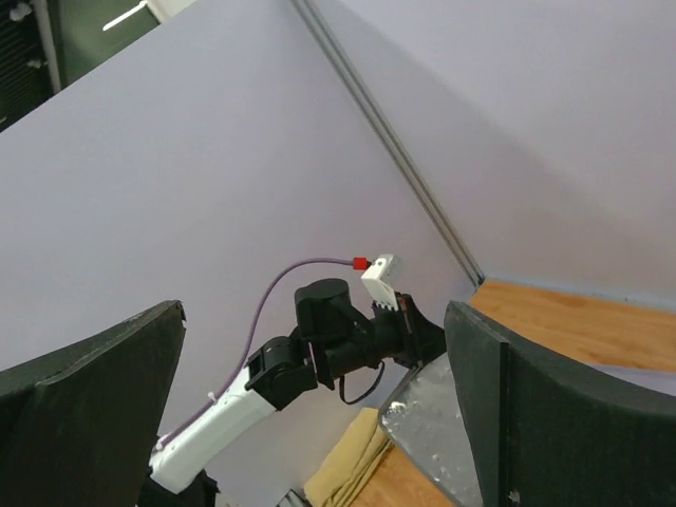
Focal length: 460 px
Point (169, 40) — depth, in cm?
That's 84.2 centimetres.
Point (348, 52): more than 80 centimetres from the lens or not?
yep
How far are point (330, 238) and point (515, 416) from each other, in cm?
Estimated: 95.9 centimetres.
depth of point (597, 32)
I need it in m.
It's 0.622 metres away.
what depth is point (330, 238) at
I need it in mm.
I'd estimate 1048 millimetres.
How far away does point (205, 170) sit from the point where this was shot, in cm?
About 89.5 centimetres from the camera.
